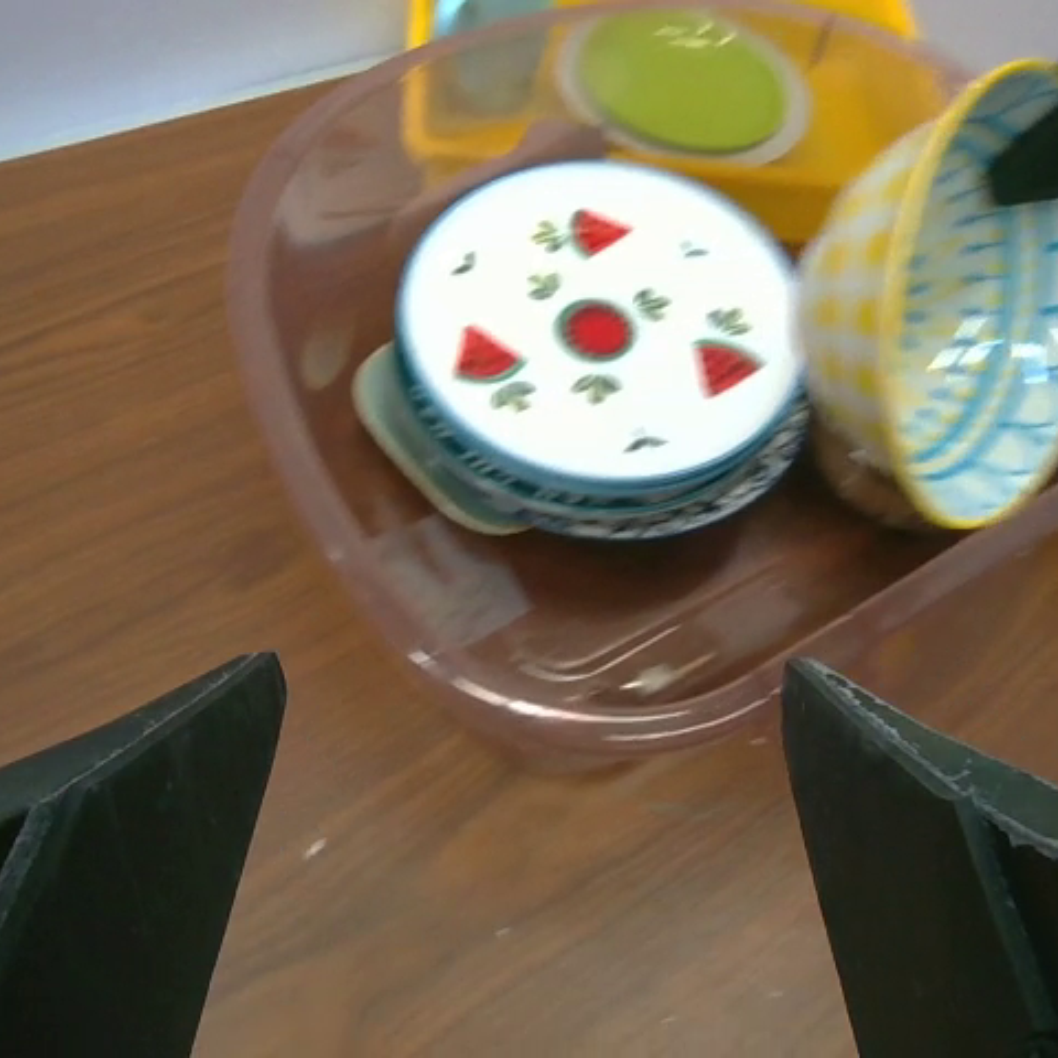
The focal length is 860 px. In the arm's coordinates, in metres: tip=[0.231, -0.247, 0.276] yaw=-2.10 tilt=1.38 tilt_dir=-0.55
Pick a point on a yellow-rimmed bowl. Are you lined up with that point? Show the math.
Yellow-rimmed bowl: at (955, 309)
Spot straight below the gripper: (471, 898)
Error right in the image ≈ 0.140 m
Error up in the image ≈ 0.151 m
Image right, in the arm's axes = (cos(yaw), sin(yaw)) = (cos(-2.10), sin(-2.10)) = (-0.505, -0.863)
Image up, in the arm's axes = (-sin(yaw), cos(yaw)) = (0.863, -0.505)
Move = error right × image right + error up × image up = 0.140 × (-0.505, -0.863) + 0.151 × (0.863, -0.505) = (0.060, -0.197) m
Target = tip + move = (0.231, -0.247) + (0.060, -0.197) = (0.291, -0.444) m
Distance to move = √(0.060² + (-0.197)²) = 0.206 m
Lined up (within 0.02 m)? 0.206 ≥ 0.02, so no
